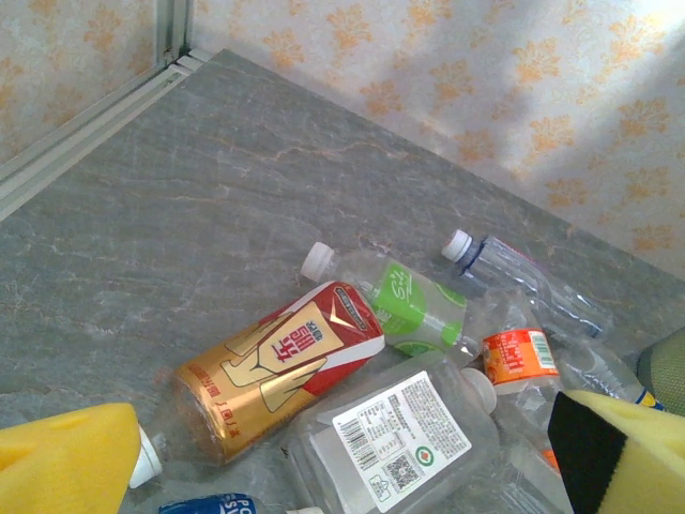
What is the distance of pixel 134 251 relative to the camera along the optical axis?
34.5 cm

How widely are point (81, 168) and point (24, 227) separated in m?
0.077

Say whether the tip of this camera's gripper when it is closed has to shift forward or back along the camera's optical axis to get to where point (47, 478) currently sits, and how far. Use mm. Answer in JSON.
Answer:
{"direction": "back", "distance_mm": 25}

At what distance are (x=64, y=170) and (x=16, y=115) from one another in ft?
0.298

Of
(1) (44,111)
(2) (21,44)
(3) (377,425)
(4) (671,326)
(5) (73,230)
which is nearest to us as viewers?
(3) (377,425)

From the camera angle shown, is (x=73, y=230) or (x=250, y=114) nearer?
(x=73, y=230)

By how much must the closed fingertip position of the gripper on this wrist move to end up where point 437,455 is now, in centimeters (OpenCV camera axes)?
(6.4, 9.5, 18.1)

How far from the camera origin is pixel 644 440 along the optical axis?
2.60 inches

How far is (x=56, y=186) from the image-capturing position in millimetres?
355

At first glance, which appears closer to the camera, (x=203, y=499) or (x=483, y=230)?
(x=203, y=499)

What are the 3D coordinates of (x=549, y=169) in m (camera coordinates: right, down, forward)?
(0.285, -0.119, 0.562)

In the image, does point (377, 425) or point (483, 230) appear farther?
point (483, 230)

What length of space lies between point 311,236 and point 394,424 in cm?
20.5

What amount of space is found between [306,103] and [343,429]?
0.431 meters

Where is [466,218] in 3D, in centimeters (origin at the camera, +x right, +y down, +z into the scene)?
(16.1, -4.9, 52.6)

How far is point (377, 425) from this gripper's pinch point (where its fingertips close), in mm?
195

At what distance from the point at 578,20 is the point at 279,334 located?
45.2 centimetres

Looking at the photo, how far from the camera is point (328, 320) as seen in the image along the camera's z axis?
29.2 centimetres

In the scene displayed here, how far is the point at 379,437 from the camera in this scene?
0.268 meters

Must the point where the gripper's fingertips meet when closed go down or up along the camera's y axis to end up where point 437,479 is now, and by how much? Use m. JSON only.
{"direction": "down", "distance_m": 0.106}

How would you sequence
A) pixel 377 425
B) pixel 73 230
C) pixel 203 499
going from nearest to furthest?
pixel 203 499
pixel 377 425
pixel 73 230

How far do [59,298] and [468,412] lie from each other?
307 millimetres

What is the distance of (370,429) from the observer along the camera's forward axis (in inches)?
10.60

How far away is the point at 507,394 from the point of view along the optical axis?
344 mm

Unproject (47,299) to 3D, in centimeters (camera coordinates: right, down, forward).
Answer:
(-20.8, 3.0, 29.9)

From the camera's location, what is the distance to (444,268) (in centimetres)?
45.9

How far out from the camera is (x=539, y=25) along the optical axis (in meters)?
0.454
